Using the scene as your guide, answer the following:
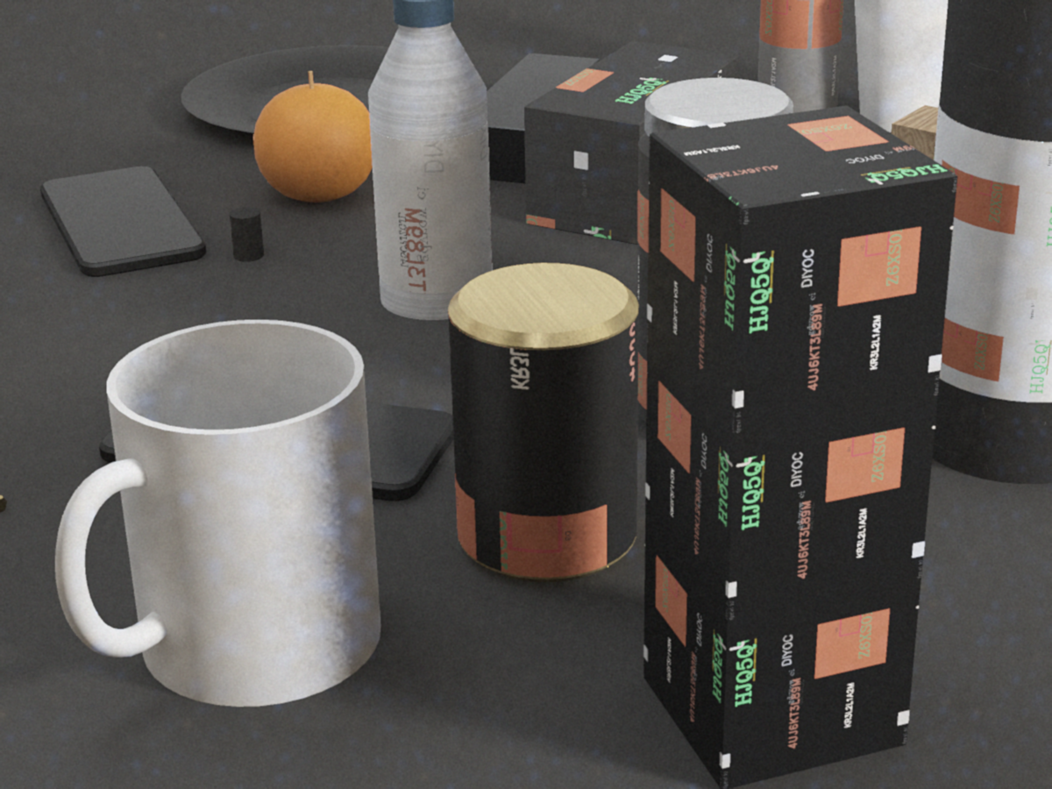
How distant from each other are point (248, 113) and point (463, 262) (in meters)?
0.357

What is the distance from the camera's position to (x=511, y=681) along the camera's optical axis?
27.25 inches

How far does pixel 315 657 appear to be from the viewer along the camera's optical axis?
2.235 ft

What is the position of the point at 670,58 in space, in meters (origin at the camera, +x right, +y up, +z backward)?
(0.086, 0.202, -1.128)

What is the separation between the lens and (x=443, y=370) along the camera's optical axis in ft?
3.024

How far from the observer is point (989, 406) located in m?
0.801

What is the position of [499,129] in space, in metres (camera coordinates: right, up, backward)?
(-0.016, 0.160, -1.135)

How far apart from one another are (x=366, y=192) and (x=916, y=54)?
35.3cm

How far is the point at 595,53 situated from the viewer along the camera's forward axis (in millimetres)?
1380

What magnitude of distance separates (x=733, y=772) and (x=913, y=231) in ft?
0.639

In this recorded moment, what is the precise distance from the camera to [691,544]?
62.2 centimetres

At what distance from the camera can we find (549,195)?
1.072m

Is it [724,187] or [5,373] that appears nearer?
[724,187]

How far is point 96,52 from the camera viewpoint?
1409 millimetres

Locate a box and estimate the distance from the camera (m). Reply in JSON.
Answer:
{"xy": [790, 433], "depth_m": 0.578}

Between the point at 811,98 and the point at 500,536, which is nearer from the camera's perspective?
the point at 500,536

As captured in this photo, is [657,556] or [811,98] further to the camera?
[811,98]

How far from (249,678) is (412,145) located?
1.125 feet
